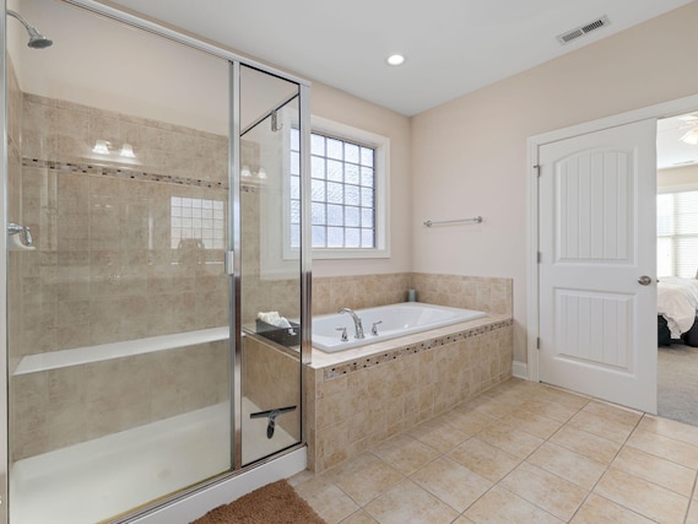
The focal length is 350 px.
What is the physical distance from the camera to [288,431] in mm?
1835

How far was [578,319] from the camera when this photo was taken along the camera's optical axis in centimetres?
261

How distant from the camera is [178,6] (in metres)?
2.13

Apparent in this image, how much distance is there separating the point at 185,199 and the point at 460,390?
89.3 inches

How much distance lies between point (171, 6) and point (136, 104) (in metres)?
0.63

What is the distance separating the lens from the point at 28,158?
172cm

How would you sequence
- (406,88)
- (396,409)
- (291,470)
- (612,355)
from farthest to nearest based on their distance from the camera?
(406,88)
(612,355)
(396,409)
(291,470)

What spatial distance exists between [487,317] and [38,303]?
298 centimetres

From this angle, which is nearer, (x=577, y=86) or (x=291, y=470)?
(x=291, y=470)

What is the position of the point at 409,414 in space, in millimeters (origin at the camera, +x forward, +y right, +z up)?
(2138, 371, -932)

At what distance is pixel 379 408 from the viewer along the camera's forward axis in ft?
6.49

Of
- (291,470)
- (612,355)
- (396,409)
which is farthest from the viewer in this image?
(612,355)

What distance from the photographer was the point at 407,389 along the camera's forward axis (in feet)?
6.98

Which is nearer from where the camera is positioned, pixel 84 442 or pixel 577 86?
pixel 84 442

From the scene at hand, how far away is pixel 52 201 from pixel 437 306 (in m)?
2.98

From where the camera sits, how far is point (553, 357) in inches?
108

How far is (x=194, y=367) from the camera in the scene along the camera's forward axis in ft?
7.29

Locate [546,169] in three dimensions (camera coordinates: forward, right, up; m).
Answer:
(2.74, 1.56, 0.73)

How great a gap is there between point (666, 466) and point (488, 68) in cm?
285

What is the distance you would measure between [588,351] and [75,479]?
3.24m

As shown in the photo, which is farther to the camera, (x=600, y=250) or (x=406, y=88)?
(x=406, y=88)

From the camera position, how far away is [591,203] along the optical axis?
2520 millimetres

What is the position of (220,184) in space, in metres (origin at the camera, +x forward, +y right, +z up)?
(2.17, -0.79, 0.48)
